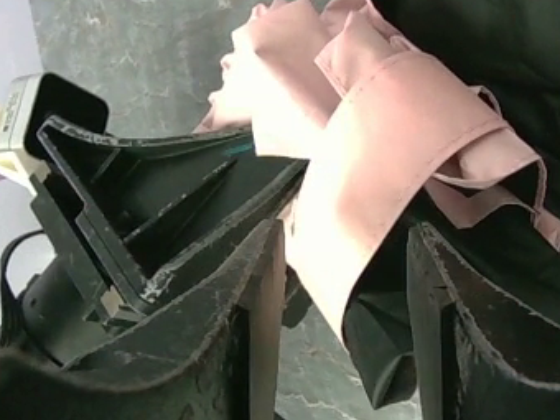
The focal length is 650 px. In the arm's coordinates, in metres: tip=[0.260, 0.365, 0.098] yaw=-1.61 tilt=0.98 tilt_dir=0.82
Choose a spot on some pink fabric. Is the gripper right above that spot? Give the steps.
Pink fabric: pixel (326, 93)
Spot straight below the gripper: (547, 160)
Error right in the image ≈ -0.027 m
Error up in the image ≈ 0.027 m
Image right, in the arm's axes = (cos(yaw), sin(yaw)) = (cos(-1.61), sin(-1.61)) = (-0.039, -0.999)
Image up, in the arm's axes = (-sin(yaw), cos(yaw)) = (0.999, -0.039)
Move = error right × image right + error up × image up = -0.027 × (-0.039, -0.999) + 0.027 × (0.999, -0.039) = (0.028, 0.026) m
New position = tip + move = (0.260, 0.365) + (0.028, 0.026) = (0.288, 0.391) m
Distance to move = √(0.028² + 0.026²) = 0.038 m
Lined up (within 0.02 m)? 0.038 ≥ 0.02, so no
